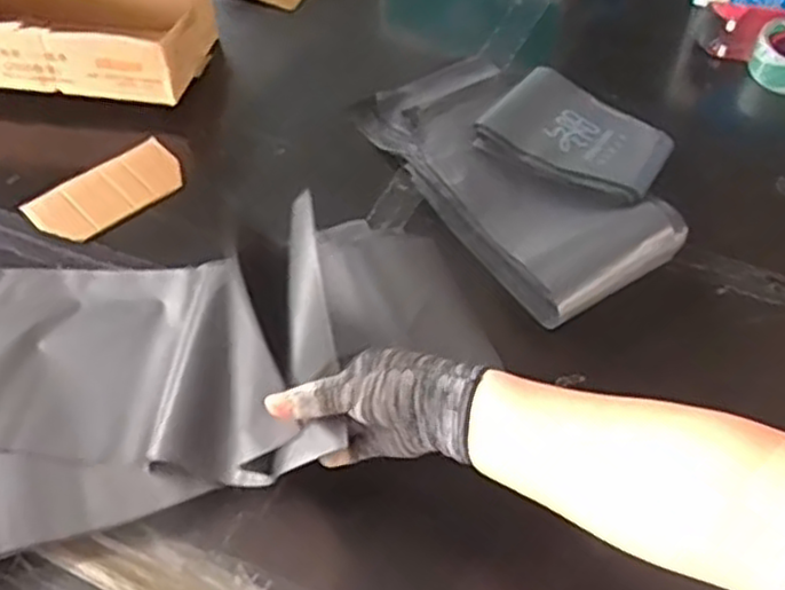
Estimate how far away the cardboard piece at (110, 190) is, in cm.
84.9
